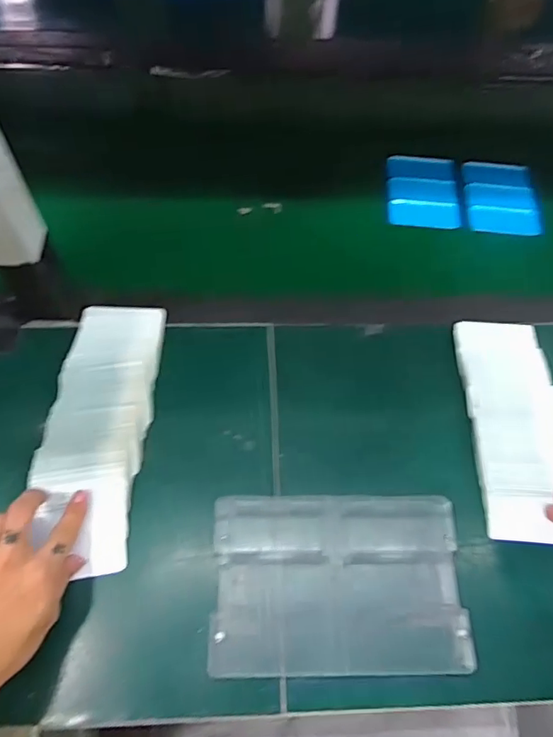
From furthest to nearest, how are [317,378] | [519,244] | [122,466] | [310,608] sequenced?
[519,244]
[317,378]
[122,466]
[310,608]

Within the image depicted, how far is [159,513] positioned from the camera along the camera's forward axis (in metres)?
0.448

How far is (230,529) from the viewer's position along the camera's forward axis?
1.419 ft

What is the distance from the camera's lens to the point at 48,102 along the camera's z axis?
70.3 centimetres

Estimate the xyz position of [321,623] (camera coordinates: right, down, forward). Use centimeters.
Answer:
(3.6, 20.4, 40.3)

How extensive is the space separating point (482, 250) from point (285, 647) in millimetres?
498

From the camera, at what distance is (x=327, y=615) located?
0.405 meters

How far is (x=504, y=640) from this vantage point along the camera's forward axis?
1.405ft

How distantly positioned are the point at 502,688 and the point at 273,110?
805mm

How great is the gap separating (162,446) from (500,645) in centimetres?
34.1

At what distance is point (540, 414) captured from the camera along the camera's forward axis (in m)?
0.504

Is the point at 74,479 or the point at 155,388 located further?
the point at 155,388

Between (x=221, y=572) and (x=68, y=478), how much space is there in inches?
6.18

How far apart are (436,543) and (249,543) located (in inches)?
6.26

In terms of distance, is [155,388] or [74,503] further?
[155,388]

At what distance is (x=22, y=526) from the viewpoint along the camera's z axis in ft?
1.263

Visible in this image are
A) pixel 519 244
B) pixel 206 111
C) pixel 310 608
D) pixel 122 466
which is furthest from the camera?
pixel 206 111

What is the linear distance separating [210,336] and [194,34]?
40.21 inches

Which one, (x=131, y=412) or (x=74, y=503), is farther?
(x=131, y=412)

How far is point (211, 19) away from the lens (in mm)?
1188

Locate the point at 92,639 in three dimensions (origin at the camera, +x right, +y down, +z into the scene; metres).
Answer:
(-0.147, 0.216, 0.401)

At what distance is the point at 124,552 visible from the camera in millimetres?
428

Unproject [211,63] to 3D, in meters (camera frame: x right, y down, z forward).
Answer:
(-0.162, -0.757, 1.253)
